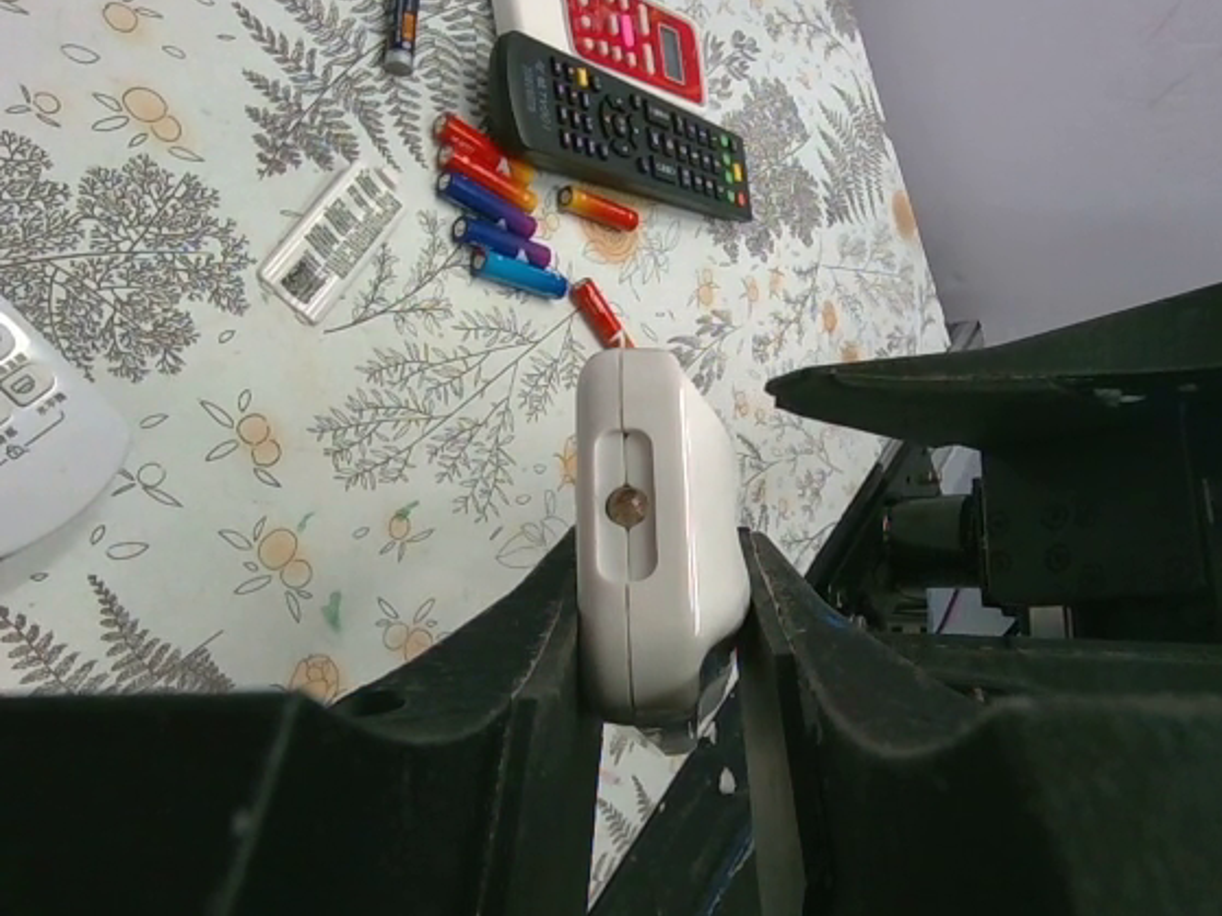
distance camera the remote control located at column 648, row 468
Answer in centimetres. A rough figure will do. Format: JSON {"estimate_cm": 11}
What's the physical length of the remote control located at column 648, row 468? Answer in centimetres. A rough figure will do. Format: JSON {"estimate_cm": 5}
